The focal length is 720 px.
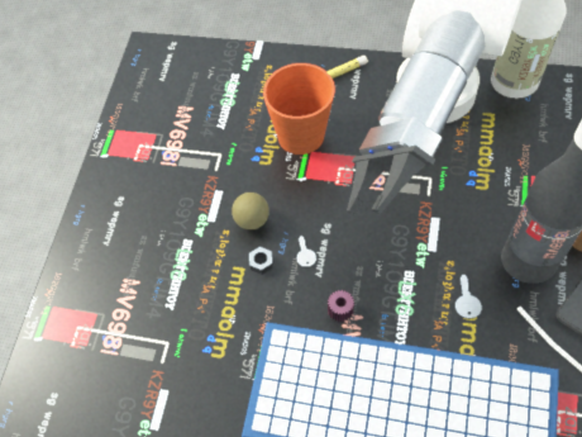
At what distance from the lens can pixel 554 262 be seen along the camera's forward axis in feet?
2.518

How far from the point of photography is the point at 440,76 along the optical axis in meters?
0.678

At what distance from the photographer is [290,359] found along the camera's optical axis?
751mm

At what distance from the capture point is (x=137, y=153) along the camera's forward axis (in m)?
0.924

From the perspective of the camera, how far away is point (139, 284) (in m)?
0.825

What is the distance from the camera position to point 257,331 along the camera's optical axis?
0.788 m

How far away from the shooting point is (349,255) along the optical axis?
2.732ft

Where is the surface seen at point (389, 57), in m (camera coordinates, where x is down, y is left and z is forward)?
(-0.210, -0.127, 0.985)

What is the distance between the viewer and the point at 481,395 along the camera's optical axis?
724 millimetres

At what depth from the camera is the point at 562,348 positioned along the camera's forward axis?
0.764 m
